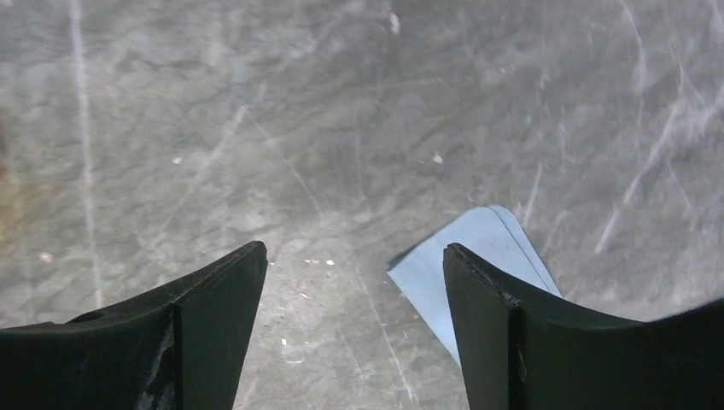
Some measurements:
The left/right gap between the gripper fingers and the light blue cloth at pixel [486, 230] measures 2.6 in right.
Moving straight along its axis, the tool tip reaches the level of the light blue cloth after 1.2 in.
